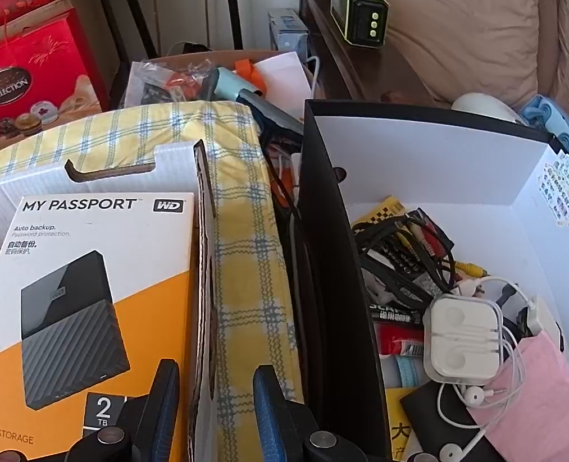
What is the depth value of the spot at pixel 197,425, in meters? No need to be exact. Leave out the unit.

0.10

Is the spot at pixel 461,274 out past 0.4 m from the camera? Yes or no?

No.

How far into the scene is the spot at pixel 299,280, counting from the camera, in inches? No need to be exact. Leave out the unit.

9

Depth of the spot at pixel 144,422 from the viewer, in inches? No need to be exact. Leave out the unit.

3

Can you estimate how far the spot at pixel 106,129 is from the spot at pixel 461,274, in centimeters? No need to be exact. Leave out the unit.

34

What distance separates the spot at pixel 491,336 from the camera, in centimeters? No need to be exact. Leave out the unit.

21

